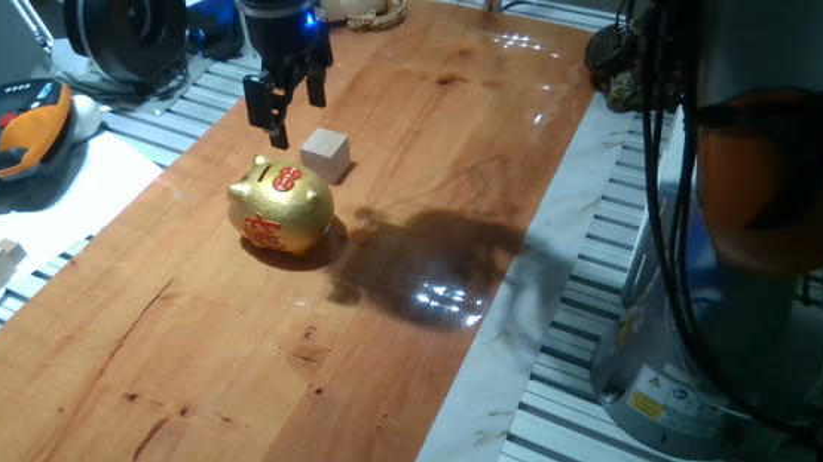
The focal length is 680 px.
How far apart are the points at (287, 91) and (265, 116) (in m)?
0.040
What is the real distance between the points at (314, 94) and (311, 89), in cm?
0.7
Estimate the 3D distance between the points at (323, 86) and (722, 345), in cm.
53.0
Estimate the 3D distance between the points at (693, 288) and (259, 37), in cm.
50.9
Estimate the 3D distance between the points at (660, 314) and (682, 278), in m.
0.042
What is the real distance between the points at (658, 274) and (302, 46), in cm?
44.1
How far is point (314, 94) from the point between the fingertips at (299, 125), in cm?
4.7
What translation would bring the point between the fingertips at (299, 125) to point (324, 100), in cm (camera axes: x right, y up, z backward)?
3.0, 3.4, -1.5
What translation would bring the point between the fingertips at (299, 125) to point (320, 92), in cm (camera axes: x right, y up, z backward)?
2.5, 4.2, -0.7
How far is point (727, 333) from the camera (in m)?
0.650
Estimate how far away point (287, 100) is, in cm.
76.3
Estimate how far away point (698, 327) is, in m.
0.661
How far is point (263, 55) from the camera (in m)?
0.731
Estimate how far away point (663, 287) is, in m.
0.691
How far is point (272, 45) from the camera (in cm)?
71.7
